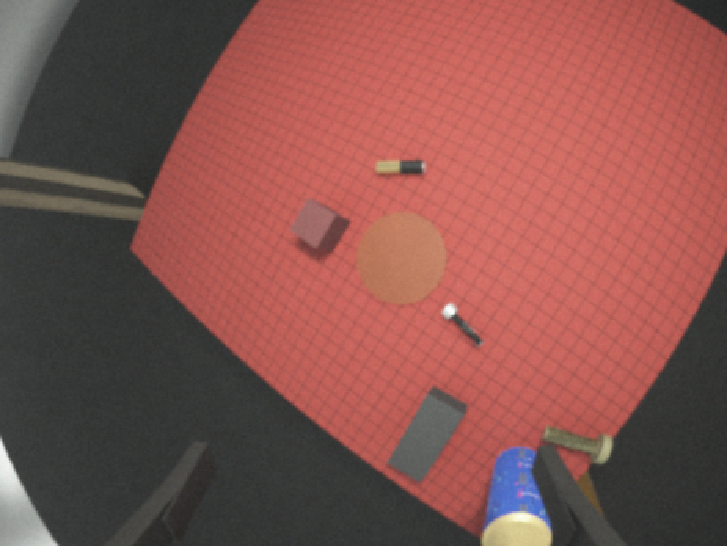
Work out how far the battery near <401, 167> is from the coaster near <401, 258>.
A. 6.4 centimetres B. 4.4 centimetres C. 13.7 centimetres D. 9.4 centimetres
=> D
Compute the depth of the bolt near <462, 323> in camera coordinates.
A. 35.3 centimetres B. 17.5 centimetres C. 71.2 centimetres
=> A
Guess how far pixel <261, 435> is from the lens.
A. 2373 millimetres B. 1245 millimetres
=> B
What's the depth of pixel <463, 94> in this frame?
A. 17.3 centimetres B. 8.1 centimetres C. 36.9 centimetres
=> C
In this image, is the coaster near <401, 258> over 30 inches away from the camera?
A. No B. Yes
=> A
